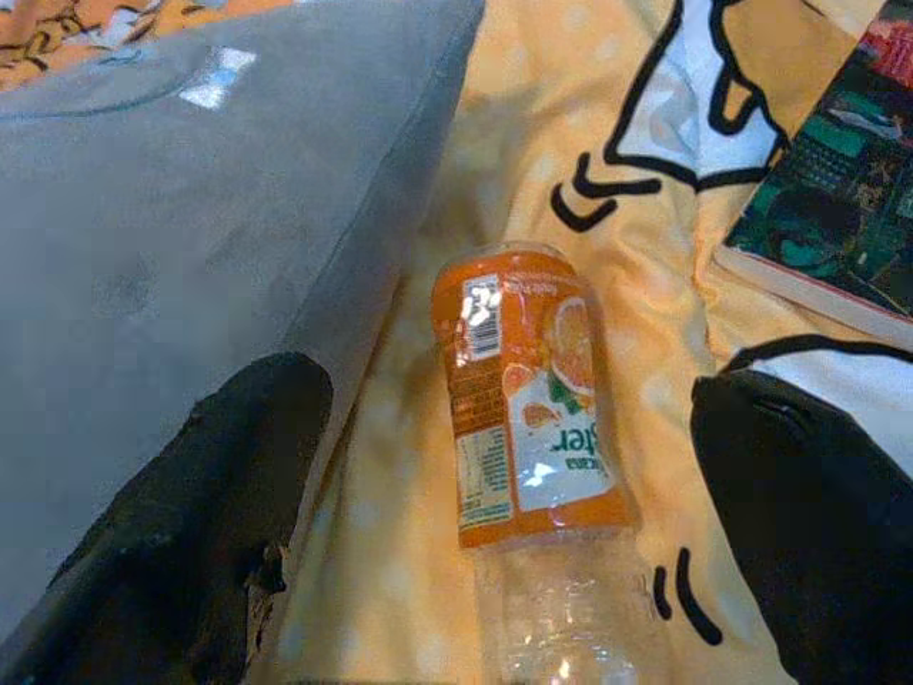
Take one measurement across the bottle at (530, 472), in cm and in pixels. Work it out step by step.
Real span ≈ 4.7 cm
Endpoints: (459, 486), (604, 458)
Apparent span = √((604 - 459)² + (486 - 458)²) = 148 px
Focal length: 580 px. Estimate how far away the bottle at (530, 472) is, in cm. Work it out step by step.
Distance = focal length · real span / apparent span = 580 · 4.7 / 148 = 18.4 cm
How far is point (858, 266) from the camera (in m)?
0.19
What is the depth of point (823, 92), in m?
0.23
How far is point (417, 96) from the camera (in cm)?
19.0
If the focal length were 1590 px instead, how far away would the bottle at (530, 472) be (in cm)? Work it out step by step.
Distance = focal length · real span / apparent span = 1590 · 4.7 / 148 = 50.5 cm
